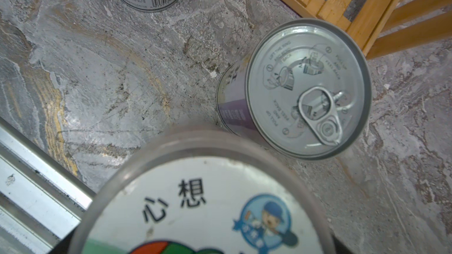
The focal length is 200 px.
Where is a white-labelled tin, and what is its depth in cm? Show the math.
Location: (305, 65)
Opposite edges: (274, 147), (326, 22)
Apparent size = √((326 - 274)² + (147 - 22)²) = 135 px
Physical size ≈ 7.6 cm
Depth = focal length × physical size / apparent size = 200 × 7.6 / 135 = 11.3 cm
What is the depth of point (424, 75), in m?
0.213
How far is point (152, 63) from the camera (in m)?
0.186
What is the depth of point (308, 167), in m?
0.195
